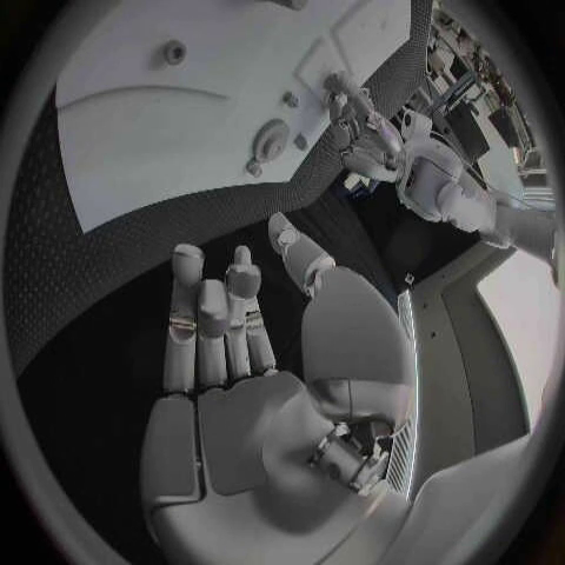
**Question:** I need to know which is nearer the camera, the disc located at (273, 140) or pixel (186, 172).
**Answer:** Pixel (186, 172) is the nearer one.

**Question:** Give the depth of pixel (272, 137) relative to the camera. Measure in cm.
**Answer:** Roughly 18.0 centimeters from the viewpoint.

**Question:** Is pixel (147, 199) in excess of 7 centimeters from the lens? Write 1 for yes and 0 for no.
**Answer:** 1

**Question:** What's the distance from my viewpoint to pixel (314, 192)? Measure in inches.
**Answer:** 23.6 inches from the camera.

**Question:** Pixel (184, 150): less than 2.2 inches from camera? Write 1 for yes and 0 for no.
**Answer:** 0

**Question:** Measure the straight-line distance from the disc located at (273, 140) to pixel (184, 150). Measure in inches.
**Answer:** Close to 4.6 inches.

